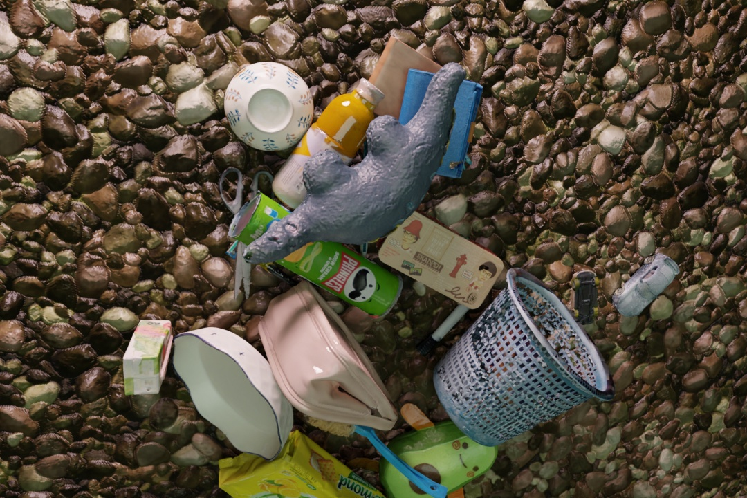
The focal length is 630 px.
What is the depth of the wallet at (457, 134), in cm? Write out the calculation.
Edge pixels: (464, 79), (445, 176)
True size across the line of sight ≈ 13.4 cm
Size in pixels = √((464 − 445)² + (176 − 79)²) = 99 px
Distance = focal length × true size ÷ size in pixels = 630 × 13.4 ÷ 99 = 85.3 cm
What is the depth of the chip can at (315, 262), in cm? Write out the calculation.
Edge pixels: (238, 212), (394, 305)
True size across the line of sight ≈ 24.5 cm
Size in pixels = √((394 − 238)² + (305 − 212)²) = 182 px
Distance = focal length × true size ÷ size in pixels = 630 × 24.5 ÷ 182 = 84.8 cm
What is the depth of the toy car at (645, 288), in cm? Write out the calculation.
Edge pixels: (619, 312), (672, 259)
True size across the line of sight ≈ 12.3 cm
Size in pixels = √((672 − 619)² + (312 − 259)²) = 75 px
Distance = focal length × true size ÷ size in pixels = 630 × 12.3 ÷ 75 = 103.3 cm
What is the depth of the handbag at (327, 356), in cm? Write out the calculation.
Edge pixels: (291, 287), (385, 430)
True size across the line of sight ≈ 23.3 cm
Size in pixels = √((385 − 291)² + (430 − 287)²) = 171 px
Distance = focal length × true size ÷ size in pixels = 630 × 23.3 ÷ 171 = 85.8 cm
